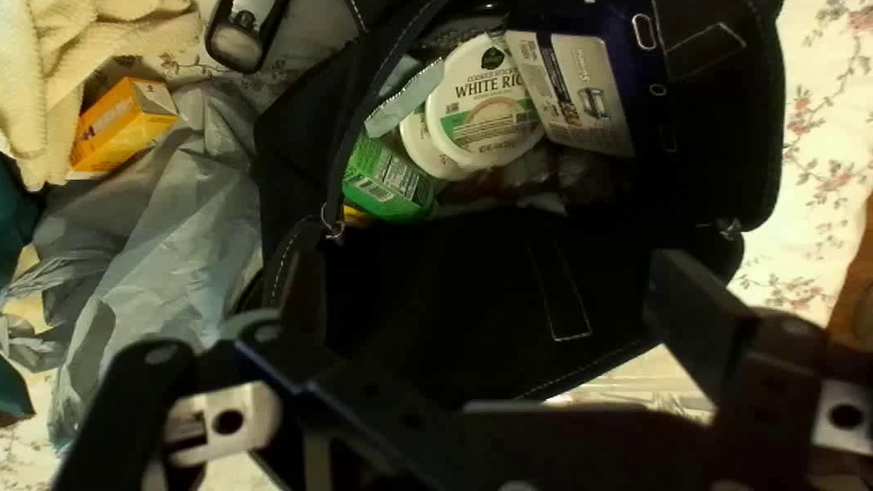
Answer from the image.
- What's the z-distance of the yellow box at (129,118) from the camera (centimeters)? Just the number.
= 56.5
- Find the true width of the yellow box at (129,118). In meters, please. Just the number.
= 0.059
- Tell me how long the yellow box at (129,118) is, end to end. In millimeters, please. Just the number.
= 128
